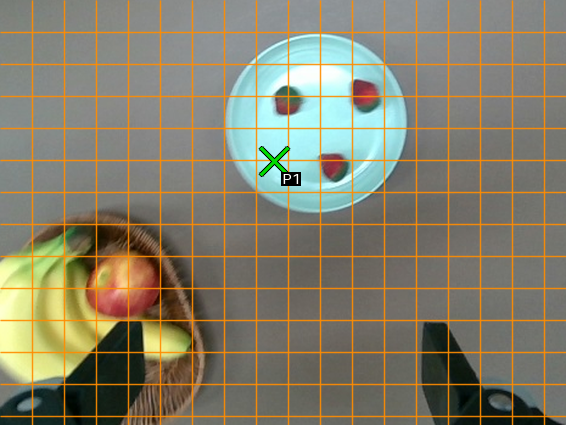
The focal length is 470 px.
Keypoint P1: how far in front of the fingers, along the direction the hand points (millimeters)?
385

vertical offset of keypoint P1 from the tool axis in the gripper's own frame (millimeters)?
20 up

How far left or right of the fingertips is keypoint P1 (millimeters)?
36 left

